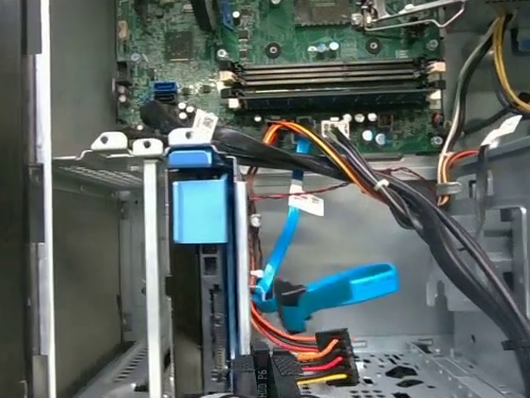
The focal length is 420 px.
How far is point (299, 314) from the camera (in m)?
0.209
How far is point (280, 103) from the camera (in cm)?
29.5
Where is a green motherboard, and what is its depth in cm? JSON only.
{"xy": [285, 7], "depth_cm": 31.6}
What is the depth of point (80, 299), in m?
0.246
